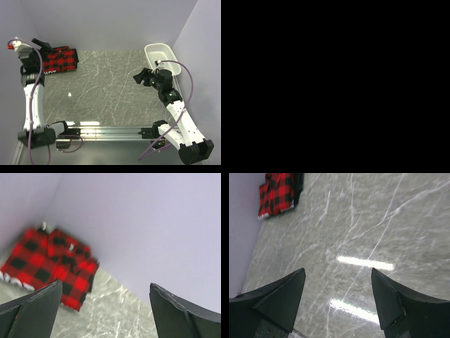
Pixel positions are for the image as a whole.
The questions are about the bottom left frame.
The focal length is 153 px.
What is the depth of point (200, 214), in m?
0.428
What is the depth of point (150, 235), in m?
0.520
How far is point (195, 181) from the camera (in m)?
0.382
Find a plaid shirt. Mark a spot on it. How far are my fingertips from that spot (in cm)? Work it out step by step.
Where the fingertips would meet: at (105, 285), depth ≈ 14.9 cm
Plaid shirt: at (50, 260), depth ≈ 49.2 cm
Forward = object depth - fingertip depth = 49.2 - 14.9 = 34.3 cm
Right of the fingertips ≈ -19.2 cm
Down from the fingertips ≈ -3.9 cm
Distance = √(forward² + right² + down²) = √(34.3² + (-19.2)² + (-3.9)²) = 39.5 cm
